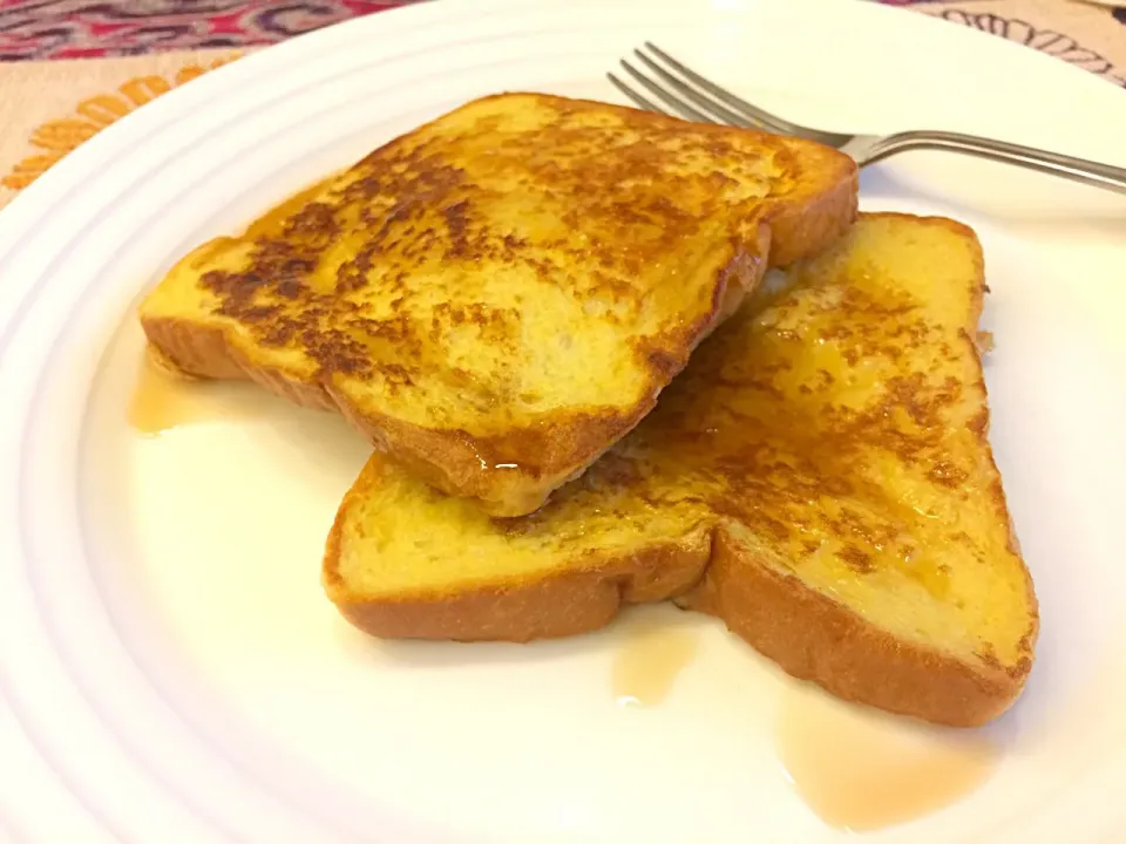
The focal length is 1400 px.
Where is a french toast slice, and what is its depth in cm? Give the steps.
Position in the image: (764, 496)
Endpoints: (330, 590), (987, 449)
Size in the image = √((987 − 330)² + (590 − 449)²) = 672 px
Real size ≈ 11.3 cm
Depth = focal length × real size / size in the image = 1400 × 11.3 / 672 = 23.5 cm
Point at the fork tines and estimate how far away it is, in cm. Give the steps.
Position in the image: (691, 95)
Endpoints: (606, 74), (804, 133)
Size in the image = √((804 − 606)² + (133 − 74)²) = 207 px
Real size ≈ 4.7 cm
Depth = focal length × real size / size in the image = 1400 × 4.7 / 207 = 31.8 cm
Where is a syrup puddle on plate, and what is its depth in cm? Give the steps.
Position in the image: (875, 762)
Endpoints: (779, 746), (988, 778)
Size in the image = √((988 − 779)² + (778 − 746)²) = 211 px
Real size ≈ 3.2 cm
Depth = focal length × real size / size in the image = 1400 × 3.2 / 211 = 21.2 cm
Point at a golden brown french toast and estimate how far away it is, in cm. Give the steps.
Position in the image: (504, 281)
Endpoints: (170, 358), (850, 199)
Size in the image = √((850 − 170)² + (358 − 199)²) = 698 px
Real size ≈ 12.8 cm
Depth = focal length × real size / size in the image = 1400 × 12.8 / 698 = 25.7 cm
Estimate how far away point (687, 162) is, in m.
0.275
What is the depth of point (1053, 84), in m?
0.309
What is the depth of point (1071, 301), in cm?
27.2
